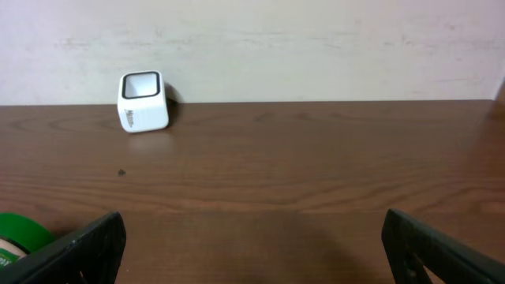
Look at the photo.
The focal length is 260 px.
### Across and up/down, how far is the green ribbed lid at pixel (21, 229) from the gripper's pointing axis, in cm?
Shift 20.8 centimeters left and 9.8 centimeters down.

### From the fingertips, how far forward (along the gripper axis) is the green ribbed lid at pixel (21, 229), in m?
About 0.103 meters along the axis.

